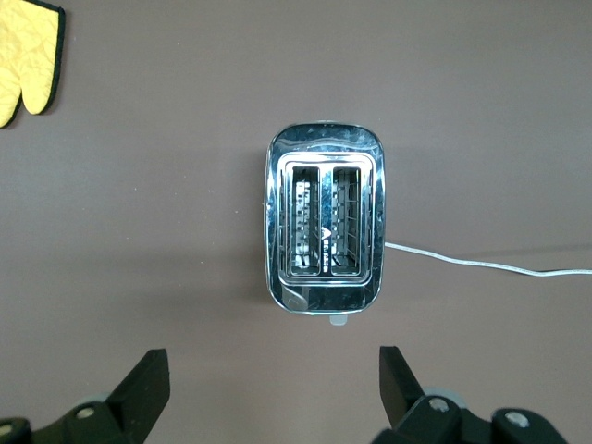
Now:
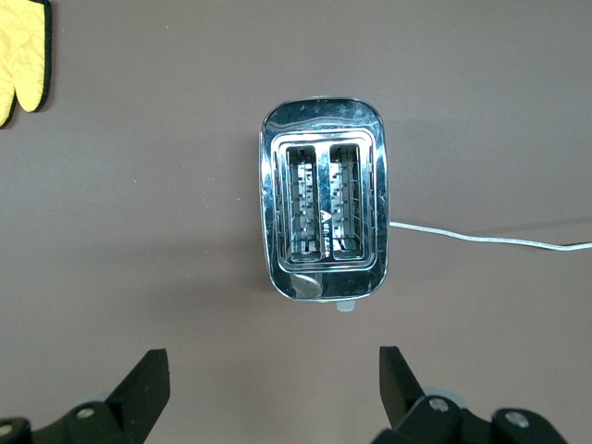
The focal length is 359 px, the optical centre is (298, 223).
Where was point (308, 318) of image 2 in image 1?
[298, 331]
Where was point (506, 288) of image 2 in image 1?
[486, 309]
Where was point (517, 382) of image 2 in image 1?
[494, 400]
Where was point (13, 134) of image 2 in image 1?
[14, 135]
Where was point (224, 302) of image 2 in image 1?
[216, 312]
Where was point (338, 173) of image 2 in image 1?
[335, 193]
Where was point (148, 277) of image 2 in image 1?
[141, 284]
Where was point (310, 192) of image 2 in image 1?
[307, 209]
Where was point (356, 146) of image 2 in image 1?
[357, 169]
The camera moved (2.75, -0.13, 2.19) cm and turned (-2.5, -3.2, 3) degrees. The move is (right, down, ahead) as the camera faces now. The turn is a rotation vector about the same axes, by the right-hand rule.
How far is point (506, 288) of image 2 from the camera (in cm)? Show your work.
In image 1: (486, 309)
Lens distortion: small
Without the rotation = (486, 309) rotated by (2.5, 3.2, -3) degrees = (514, 284)
Shift in x = 514 - 506 = 8 px, too small to triangulate
Depth: about 61.6 cm
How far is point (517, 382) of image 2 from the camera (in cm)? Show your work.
In image 1: (494, 400)
Lens distortion: small
Without the rotation = (494, 400) rotated by (2.5, 3.2, -3) degrees = (525, 375)
Shift in x = 525 - 517 = 8 px, too small to triangulate
Depth: about 63.6 cm
